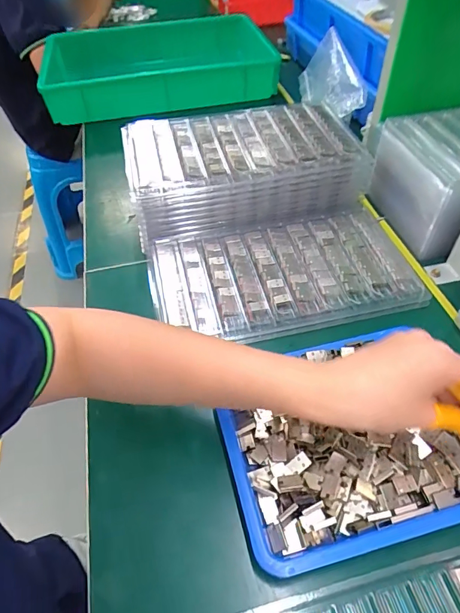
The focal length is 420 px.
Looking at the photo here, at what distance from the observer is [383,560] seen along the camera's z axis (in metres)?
0.320

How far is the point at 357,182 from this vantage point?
0.549 metres

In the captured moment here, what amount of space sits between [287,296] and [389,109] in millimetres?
315

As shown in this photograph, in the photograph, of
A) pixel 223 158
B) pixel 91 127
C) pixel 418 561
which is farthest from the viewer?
pixel 91 127

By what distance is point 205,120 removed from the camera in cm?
58.6

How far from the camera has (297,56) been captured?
0.913 m

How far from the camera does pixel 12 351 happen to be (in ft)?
0.869

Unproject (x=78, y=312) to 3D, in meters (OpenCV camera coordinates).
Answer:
(-0.124, 0.005, 0.347)

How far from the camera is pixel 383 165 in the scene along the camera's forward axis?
0.582 m

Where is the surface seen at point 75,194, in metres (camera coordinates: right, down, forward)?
(-0.653, -0.476, 1.797)

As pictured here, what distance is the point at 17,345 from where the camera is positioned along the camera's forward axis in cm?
27.0

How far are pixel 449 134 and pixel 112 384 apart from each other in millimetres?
523

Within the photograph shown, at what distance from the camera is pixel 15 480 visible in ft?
1.686

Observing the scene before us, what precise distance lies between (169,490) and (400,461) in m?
0.198

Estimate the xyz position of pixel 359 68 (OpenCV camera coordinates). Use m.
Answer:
(0.206, -0.380, 0.677)

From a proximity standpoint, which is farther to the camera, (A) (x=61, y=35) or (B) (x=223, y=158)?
(A) (x=61, y=35)

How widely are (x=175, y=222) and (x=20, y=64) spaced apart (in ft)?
2.634

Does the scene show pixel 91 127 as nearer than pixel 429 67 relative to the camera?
No

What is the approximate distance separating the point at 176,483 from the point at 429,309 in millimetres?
319

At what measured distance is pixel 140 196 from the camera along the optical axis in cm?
50.0

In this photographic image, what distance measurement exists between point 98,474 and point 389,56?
576 millimetres

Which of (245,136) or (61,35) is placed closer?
(245,136)

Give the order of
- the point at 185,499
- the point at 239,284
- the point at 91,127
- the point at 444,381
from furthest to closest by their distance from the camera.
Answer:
the point at 91,127
the point at 239,284
the point at 185,499
the point at 444,381
